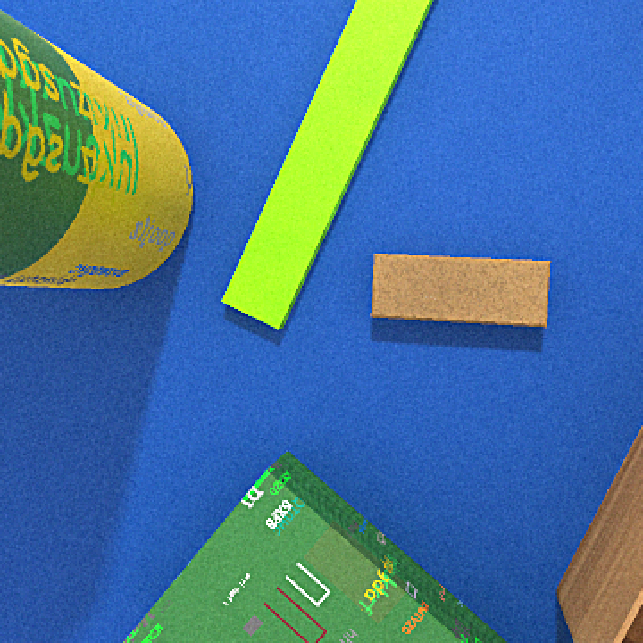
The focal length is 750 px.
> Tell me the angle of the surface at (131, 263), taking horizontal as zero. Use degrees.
approx. 90 deg
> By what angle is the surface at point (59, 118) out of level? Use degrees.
approx. 90 deg
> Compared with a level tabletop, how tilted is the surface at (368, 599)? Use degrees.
approx. 0 deg
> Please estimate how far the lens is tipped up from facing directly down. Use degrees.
approx. 10 deg
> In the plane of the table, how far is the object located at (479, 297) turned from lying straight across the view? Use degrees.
approx. 3 deg
